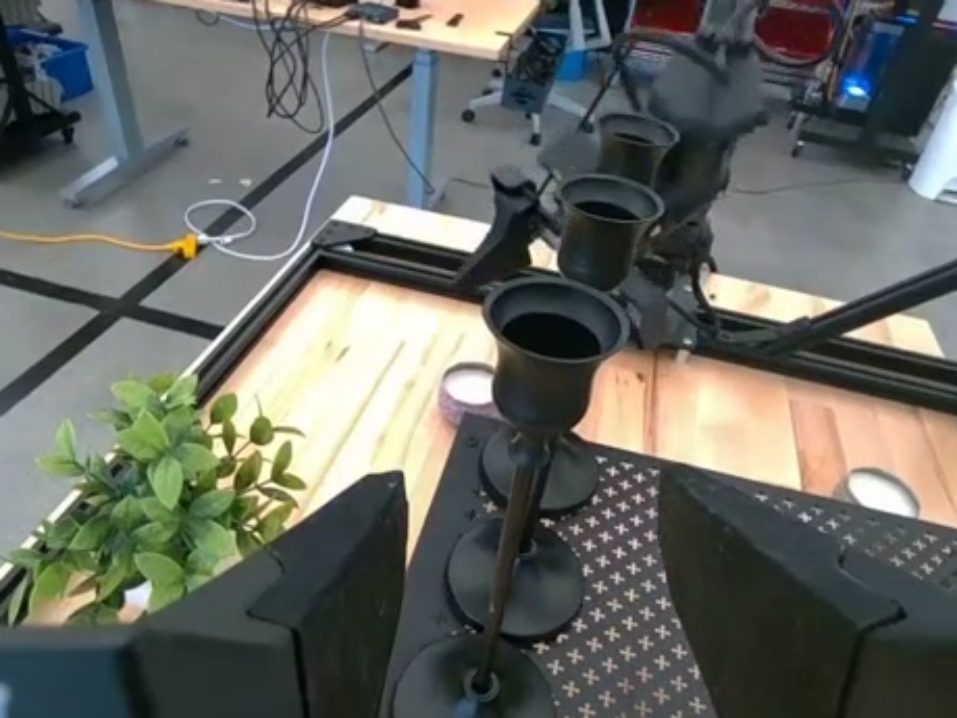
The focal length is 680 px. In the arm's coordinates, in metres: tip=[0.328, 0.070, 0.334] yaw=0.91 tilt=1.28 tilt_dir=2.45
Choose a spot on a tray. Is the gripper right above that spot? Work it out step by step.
Tray: pixel (631, 608)
Spot straight below the gripper: below the image
Offset right in the image ≈ 0.086 m
Offset up in the image ≈ 0.121 m
Image right, in the arm's axes = (cos(yaw), sin(yaw)) = (cos(0.91), sin(0.91)) = (0.614, 0.790)
Image up, in the arm's axes = (-sin(yaw), cos(yaw)) = (-0.790, 0.614)
Move = offset right × image right + offset up × image up = 0.086 × (0.614, 0.790) + 0.121 × (-0.790, 0.614) = (-0.043, 0.142) m
New position = tip + move = (0.328, 0.070) + (-0.043, 0.142) = (0.285, 0.212) m
Length of the move = √((-0.043)² + 0.142²) = 0.148 m
Lined up (within 0.02 m)? 0.148 ≥ 0.02, so no
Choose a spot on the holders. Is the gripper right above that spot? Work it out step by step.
Holders: pixel (550, 375)
Spot straight below the gripper: below the image
Offset right in the image ≈ 0.005 m
Offset up in the image ≈ 0.037 m
Image right, in the arm's axes = (cos(yaw), sin(yaw)) = (cos(0.91), sin(0.91)) = (0.614, 0.790)
Image up, in the arm's axes = (-sin(yaw), cos(yaw)) = (-0.790, 0.614)
Move = offset right × image right + offset up × image up = 0.005 × (0.614, 0.790) + 0.037 × (-0.790, 0.614) = (-0.026, 0.027) m
New position = tip + move = (0.328, 0.070) + (-0.026, 0.027) = (0.302, 0.097) m
Length of the move = √((-0.026)² + 0.027²) = 0.037 m
Lined up (within 0.02 m)? 0.037 ≥ 0.02, so no
